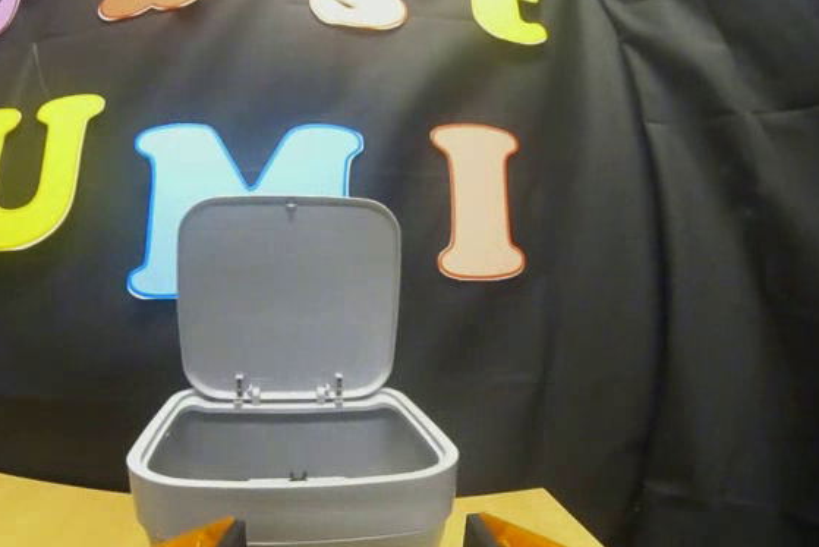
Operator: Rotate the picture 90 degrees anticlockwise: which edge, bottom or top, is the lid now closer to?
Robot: bottom
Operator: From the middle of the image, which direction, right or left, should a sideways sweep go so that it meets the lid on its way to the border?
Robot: left
